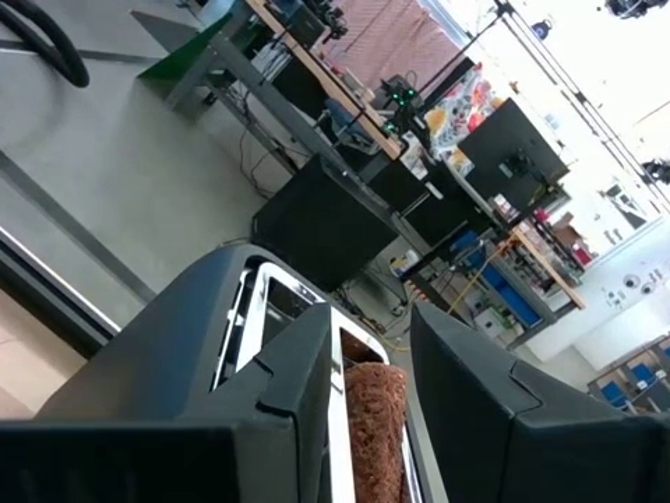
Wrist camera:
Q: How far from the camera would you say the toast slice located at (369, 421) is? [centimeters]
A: 19.7 centimeters
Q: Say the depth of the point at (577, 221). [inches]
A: 148.2 inches
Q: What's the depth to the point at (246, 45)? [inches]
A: 97.1 inches
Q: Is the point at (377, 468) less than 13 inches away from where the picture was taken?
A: yep
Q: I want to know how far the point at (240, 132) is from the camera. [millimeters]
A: 3387 millimeters
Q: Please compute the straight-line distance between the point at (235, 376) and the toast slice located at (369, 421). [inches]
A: 5.6 inches
